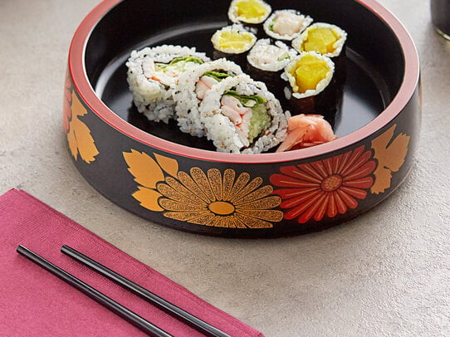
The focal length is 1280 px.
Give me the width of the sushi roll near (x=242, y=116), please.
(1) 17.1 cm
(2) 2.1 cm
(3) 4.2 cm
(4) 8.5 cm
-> 3
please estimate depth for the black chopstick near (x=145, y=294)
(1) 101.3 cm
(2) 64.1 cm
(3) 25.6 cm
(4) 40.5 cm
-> 2
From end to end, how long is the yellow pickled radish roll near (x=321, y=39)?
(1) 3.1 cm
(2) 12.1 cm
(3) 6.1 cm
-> 1
